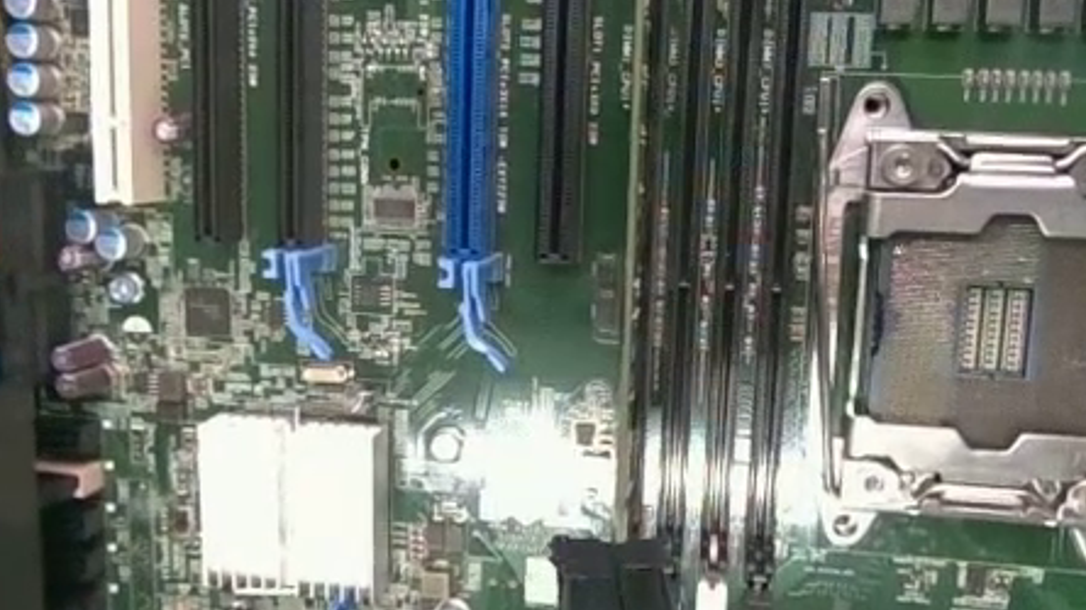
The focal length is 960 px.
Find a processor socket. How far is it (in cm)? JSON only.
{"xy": [1004, 274], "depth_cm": 20.6}
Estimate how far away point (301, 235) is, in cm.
22.2
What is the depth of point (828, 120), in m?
0.21
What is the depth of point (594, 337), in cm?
22.4
